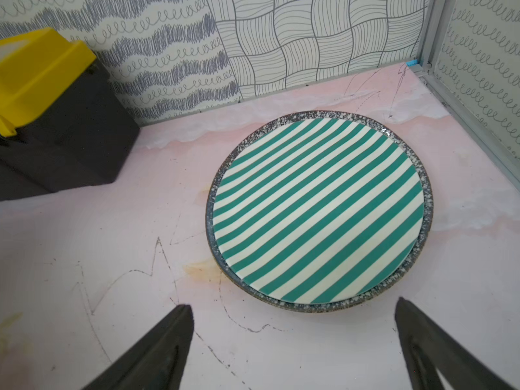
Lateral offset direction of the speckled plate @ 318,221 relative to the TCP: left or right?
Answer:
Right.
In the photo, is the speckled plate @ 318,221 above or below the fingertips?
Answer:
Above.
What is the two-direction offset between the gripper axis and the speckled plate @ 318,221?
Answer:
30 millimeters to the right; 55 millimeters down.
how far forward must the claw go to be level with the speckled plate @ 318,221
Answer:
150 millimeters.
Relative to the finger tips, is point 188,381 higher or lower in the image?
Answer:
Lower.
